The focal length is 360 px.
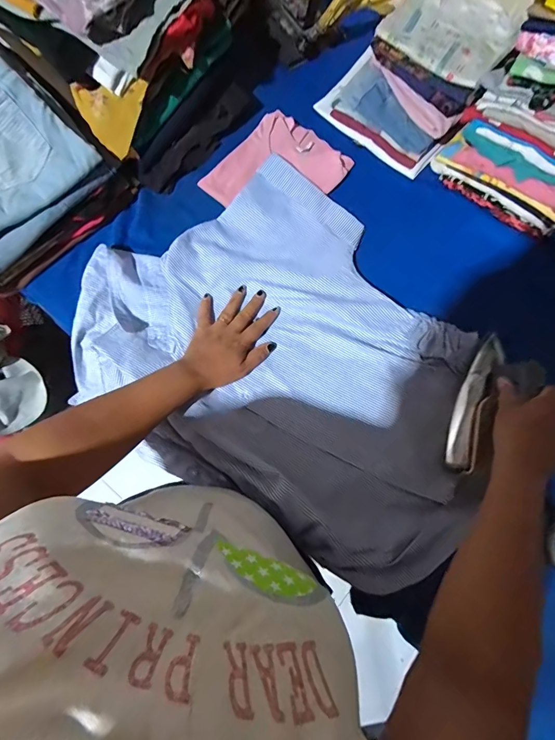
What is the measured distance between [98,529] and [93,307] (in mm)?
375

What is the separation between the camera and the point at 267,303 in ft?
1.774

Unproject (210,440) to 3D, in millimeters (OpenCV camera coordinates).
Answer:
(-86, 91, 468)

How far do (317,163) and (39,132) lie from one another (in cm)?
39.3

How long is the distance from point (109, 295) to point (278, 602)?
45.6cm

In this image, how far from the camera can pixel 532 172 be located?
20.02 inches

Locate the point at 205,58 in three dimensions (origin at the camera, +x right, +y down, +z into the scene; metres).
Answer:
(-0.104, -0.446, 0.523)

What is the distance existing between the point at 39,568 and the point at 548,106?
26.61 inches

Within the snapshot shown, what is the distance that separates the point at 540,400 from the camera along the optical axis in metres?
0.407

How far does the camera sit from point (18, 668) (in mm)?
152

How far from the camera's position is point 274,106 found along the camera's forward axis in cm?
62.2

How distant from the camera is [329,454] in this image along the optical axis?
1.612 ft

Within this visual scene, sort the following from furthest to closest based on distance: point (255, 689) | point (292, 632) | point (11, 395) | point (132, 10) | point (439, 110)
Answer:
point (11, 395)
point (439, 110)
point (132, 10)
point (292, 632)
point (255, 689)

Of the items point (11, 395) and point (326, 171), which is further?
point (11, 395)

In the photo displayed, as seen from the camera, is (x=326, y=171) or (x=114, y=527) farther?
(x=326, y=171)

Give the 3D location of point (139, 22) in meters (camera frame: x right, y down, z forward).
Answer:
(-0.168, -0.421, 0.442)

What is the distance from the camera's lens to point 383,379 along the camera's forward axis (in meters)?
0.513

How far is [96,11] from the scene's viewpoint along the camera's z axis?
0.403 m

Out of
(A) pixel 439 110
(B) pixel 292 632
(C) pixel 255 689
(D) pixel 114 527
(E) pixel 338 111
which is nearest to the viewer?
(C) pixel 255 689

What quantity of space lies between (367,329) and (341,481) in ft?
0.709

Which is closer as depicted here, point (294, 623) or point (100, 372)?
point (294, 623)

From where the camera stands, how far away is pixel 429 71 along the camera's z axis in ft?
1.665

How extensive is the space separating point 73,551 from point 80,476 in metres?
0.183
